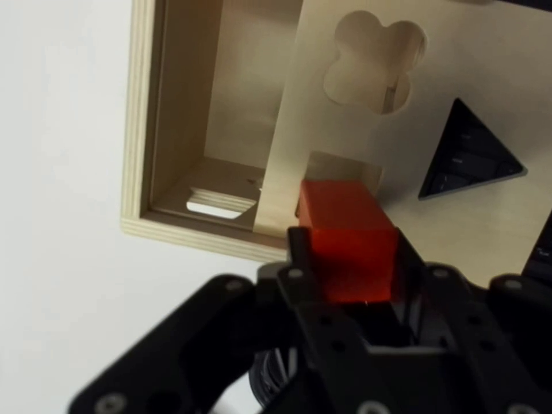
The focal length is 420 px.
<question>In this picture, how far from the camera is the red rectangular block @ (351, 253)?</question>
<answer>About 5.9in.</answer>
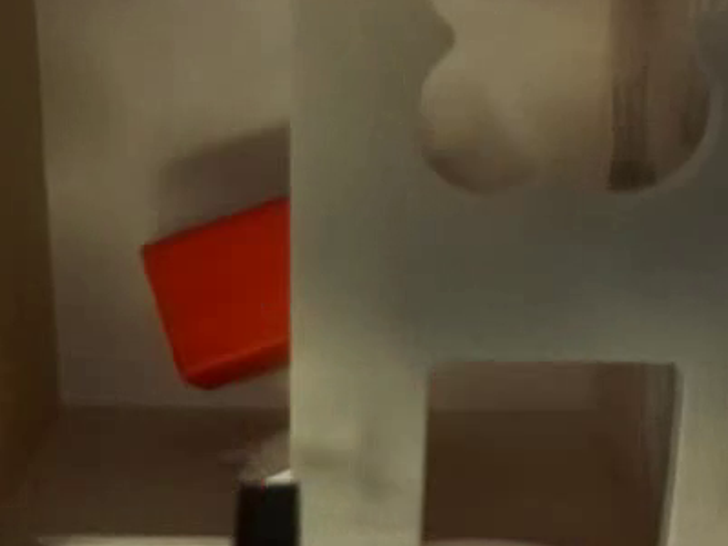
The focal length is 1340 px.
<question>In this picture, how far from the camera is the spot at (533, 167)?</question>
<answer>About 7.5in.</answer>
